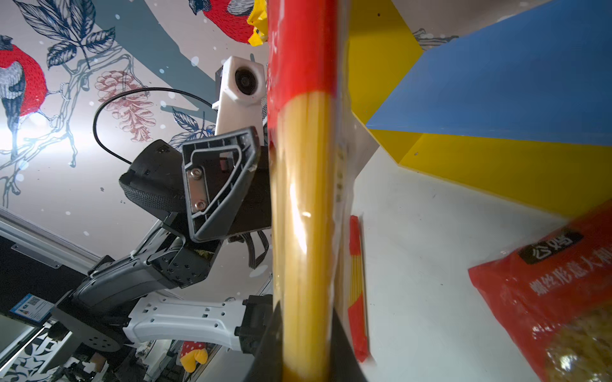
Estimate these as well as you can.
### Estimate how far from the lens point (459, 58) is. No need to be exact. Don't use digits.
thirty-six centimetres

### Depth to point (542, 106), please. No need to be exact. Don't use digits.
twenty centimetres

### Would point (168, 284) be more than 10 centimetres from the camera in this shot?
yes

### How far is point (516, 248) from where the picture was taken? No need to be exact. Don't use digits.
twenty-seven centimetres

### Need depth of point (378, 246) from the camera. No need to be exact. Don't use digits.
forty-four centimetres

### What's the camera depth reading for point (412, 199)? No need to be exact. Don't use digits.
forty-five centimetres

